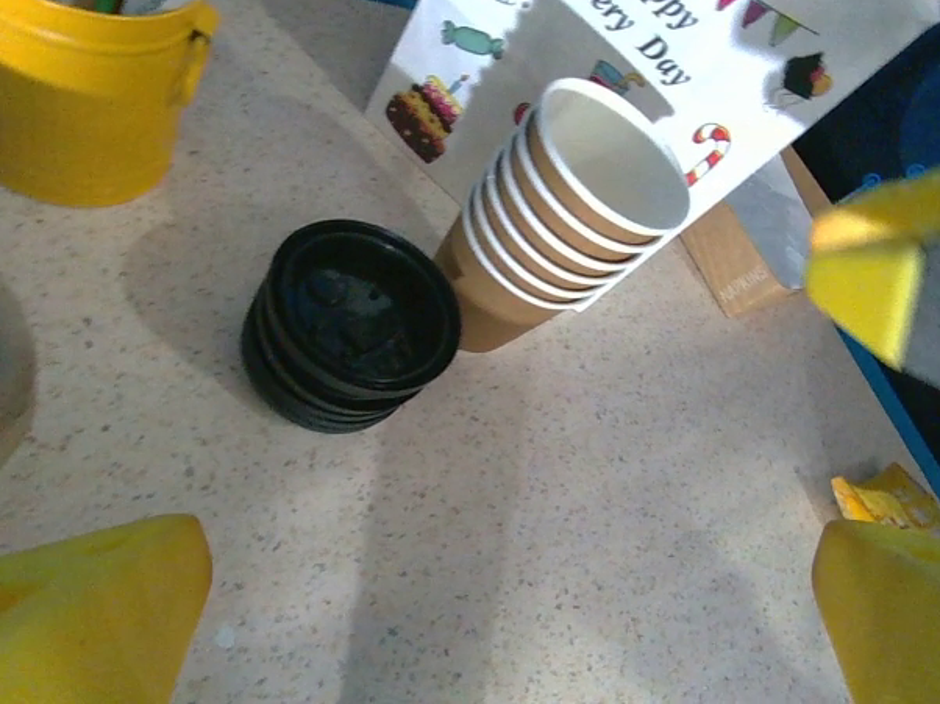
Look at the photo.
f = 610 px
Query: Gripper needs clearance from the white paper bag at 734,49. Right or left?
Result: left
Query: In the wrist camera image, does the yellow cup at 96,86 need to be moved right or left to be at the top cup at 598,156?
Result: right
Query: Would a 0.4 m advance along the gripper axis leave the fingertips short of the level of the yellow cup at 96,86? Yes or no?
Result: no
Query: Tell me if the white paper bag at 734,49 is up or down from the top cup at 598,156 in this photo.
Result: up
